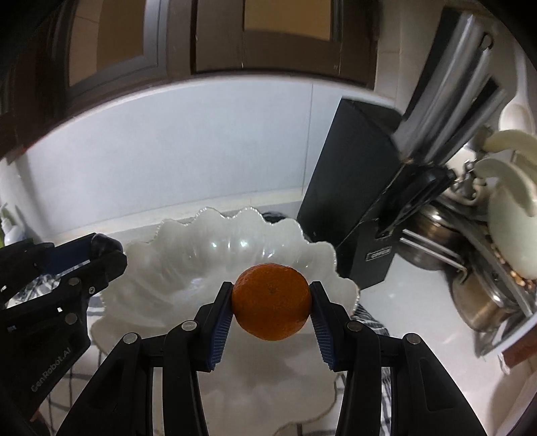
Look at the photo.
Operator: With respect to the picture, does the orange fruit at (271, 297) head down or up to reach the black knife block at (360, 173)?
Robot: Up.
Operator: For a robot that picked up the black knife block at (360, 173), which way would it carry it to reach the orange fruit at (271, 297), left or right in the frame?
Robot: Left.
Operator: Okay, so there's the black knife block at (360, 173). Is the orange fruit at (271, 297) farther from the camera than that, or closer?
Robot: Closer.
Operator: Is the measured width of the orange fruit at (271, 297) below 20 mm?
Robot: No.
